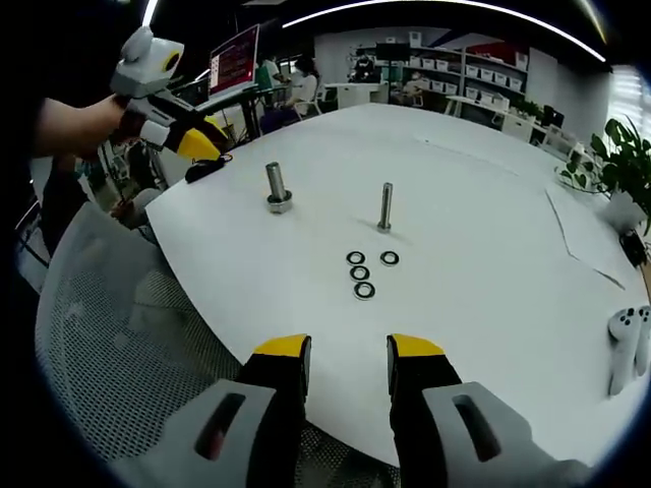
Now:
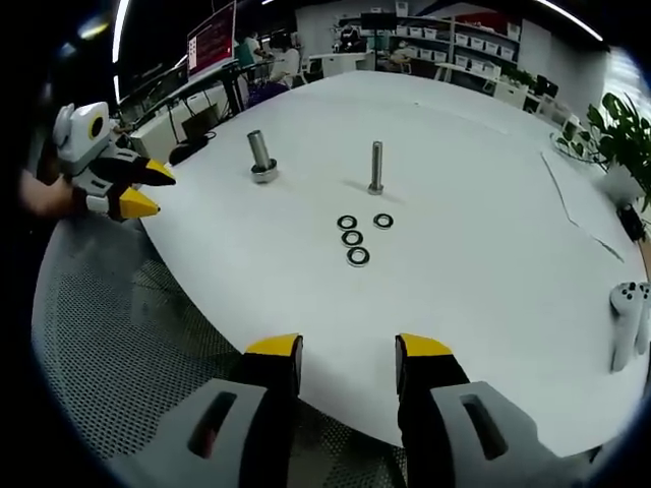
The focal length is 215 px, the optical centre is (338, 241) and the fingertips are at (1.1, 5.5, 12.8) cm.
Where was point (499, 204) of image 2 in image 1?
[500, 242]
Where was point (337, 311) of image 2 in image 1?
[342, 339]
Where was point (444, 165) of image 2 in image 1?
[449, 204]
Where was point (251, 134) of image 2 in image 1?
[269, 166]
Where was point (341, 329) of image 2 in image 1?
[345, 355]
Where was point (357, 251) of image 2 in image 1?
[364, 286]
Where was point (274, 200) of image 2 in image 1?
[286, 231]
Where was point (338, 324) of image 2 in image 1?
[342, 350]
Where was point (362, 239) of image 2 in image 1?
[369, 274]
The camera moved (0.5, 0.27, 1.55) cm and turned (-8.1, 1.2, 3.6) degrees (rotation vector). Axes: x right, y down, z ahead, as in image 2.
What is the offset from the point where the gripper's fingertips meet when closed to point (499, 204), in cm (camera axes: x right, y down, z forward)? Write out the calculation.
In image 1: (500, 242)
Lens distortion: too large to triangulate
Depth ≈ 20.7 cm
Right of the camera ≈ 19.9 cm
Down from the camera ≈ -4.5 cm
From the fingertips = (right, down, depth) - fingertips = (19.9, -4.5, 20.7) - (1.1, 5.5, 12.8) = (18.8, -10.0, 7.9) cm
Between the fingers? no
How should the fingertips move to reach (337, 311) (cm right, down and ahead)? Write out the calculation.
In image 1: (342, 339)
Lens distortion: small
Without the rotation = (342, 339) rotated by (8.1, -1.2, -3.6) degrees = (342, 304)
Parallax in y = 304 - 311 = -7 px, too small to triangulate
Depth ≈ 15.4 cm
Right of the camera ≈ -0.1 cm
Down from the camera ≈ 5.2 cm
From the fingertips = (right, down, depth) - fingertips = (-0.1, 5.2, 15.4) - (1.1, 5.5, 12.8) = (-1.2, -0.3, 2.6) cm
Between the fingers? no
